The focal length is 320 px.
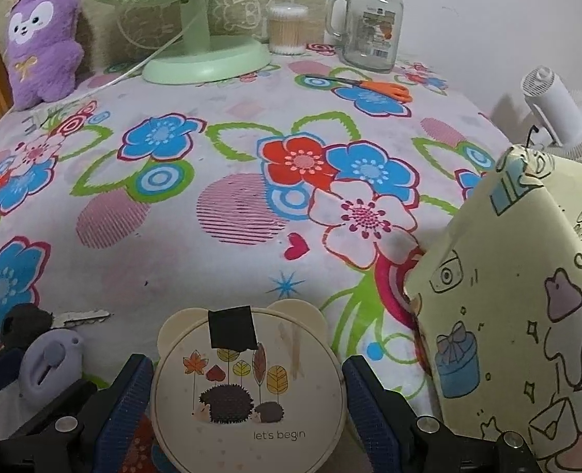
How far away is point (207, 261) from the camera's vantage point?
0.544 ft

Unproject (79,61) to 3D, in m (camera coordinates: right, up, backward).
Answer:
(-0.289, 0.270, -0.337)

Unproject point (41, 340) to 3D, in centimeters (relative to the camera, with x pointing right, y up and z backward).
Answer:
(-11.9, -4.7, -11.2)

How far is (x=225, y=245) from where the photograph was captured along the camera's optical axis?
173 mm

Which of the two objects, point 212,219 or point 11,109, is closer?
point 212,219

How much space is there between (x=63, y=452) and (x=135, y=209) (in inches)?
6.52

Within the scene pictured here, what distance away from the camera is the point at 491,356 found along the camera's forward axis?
87 millimetres

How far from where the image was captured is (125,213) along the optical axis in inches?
7.36

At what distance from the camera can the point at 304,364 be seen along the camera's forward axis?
11.2cm

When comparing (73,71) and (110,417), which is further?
(73,71)

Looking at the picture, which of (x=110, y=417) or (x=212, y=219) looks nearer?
(x=110, y=417)

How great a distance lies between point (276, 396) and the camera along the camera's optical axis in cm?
10.3

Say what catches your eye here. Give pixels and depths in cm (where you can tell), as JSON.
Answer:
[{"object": "green fan", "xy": [198, 28], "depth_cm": 33.1}, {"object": "purple plush toy", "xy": [43, 43], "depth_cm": 27.8}, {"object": "round cream tin", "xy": [247, 399], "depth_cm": 10.2}, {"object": "small white fan", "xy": [576, 130]}, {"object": "yellow cartoon-print bag", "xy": [561, 337]}]

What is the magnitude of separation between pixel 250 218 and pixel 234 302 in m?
0.057

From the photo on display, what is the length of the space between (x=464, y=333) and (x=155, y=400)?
0.119 m

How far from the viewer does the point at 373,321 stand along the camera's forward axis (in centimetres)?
15.0

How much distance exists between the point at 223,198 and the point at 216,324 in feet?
0.326

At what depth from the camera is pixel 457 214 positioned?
10.9 centimetres
